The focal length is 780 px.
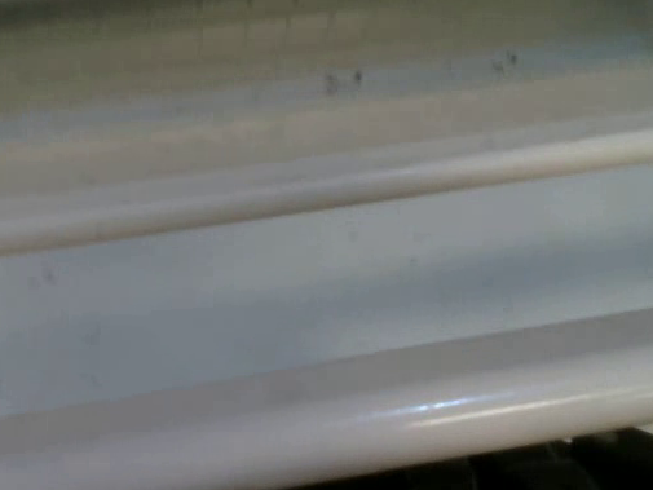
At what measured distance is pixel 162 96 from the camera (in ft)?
1.127

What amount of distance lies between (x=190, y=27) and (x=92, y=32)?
0.044 m

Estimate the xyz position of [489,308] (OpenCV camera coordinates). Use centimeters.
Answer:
(6.1, 2.4, 29.5)

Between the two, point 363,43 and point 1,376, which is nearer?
point 1,376

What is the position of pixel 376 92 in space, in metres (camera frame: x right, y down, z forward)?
(0.022, -0.067, 0.348)

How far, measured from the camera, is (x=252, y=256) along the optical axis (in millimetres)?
305

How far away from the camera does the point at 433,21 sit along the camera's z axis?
37.1 cm

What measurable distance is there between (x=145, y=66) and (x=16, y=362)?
0.146m

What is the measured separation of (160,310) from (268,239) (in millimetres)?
51

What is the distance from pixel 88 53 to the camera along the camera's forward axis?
1.162ft

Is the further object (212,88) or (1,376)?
(212,88)

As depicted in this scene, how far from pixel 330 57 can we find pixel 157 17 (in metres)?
0.081

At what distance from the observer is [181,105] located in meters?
0.341

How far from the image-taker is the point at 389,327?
0.950ft

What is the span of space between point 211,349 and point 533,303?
0.121 meters

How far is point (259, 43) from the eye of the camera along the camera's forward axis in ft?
1.185

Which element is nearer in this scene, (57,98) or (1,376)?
(1,376)

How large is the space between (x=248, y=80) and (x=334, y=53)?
4.1 cm

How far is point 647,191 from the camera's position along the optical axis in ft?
1.071

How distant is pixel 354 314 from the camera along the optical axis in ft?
0.959

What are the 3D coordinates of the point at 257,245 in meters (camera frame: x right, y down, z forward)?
(-0.027, 0.000, 0.308)
